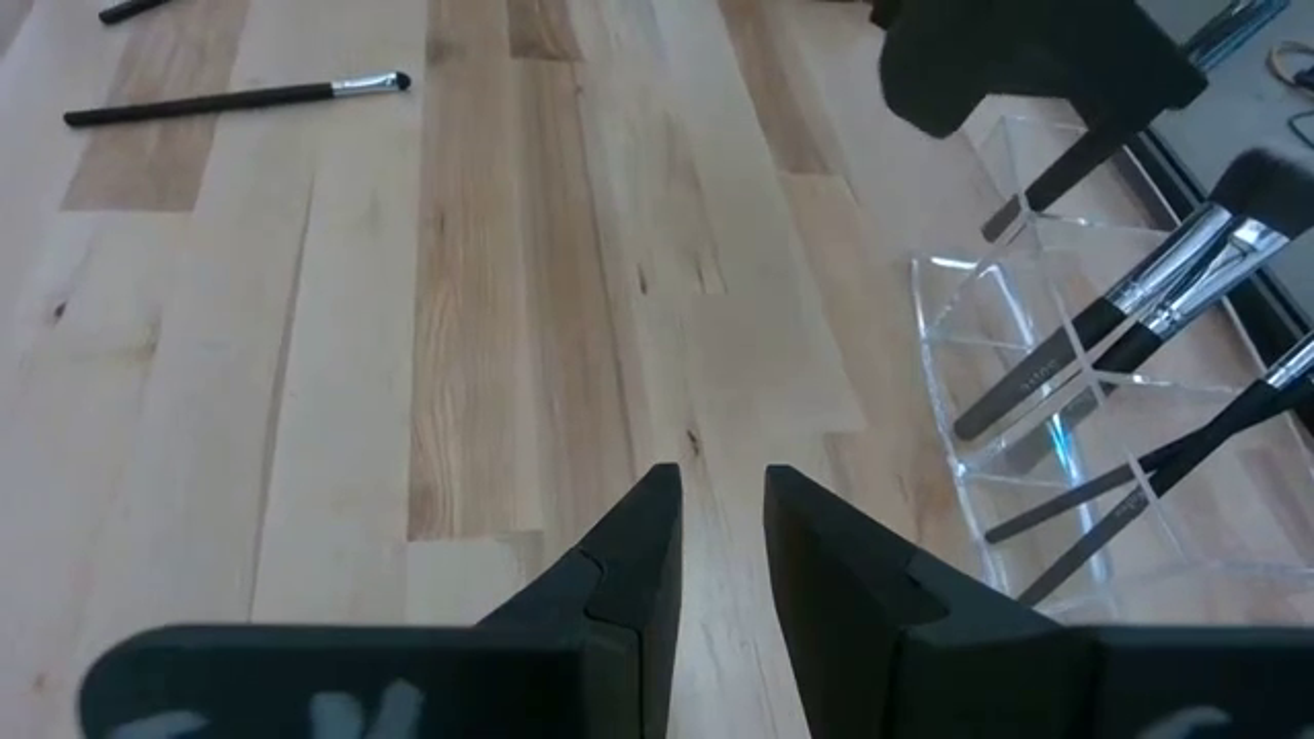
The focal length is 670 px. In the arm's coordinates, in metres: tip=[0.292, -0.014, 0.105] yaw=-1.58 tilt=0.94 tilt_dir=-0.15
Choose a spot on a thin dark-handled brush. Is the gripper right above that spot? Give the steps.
Thin dark-handled brush: pixel (384, 83)
Spot straight below the gripper: (618, 634)
Gap right in the image: about -0.124 m
Gap up in the image: about 0.250 m
Image right, in the arm's axes = (cos(yaw), sin(yaw)) = (cos(-1.58), sin(-1.58)) = (-0.009, -1.000)
Image up, in the arm's axes = (-sin(yaw), cos(yaw)) = (1.000, -0.009)
Move = gap right * image right + gap up * image up = -0.124 * (-0.009, -1.000) + 0.250 * (1.000, -0.009) = (0.251, 0.122) m
Target = tip + move = (0.292, -0.014) + (0.251, 0.122) = (0.543, 0.108) m
Distance to move = sqrt(0.251^2 + 0.122^2) = 0.279 m
Lined up (within 0.02 m)? 0.279 >= 0.02, so no
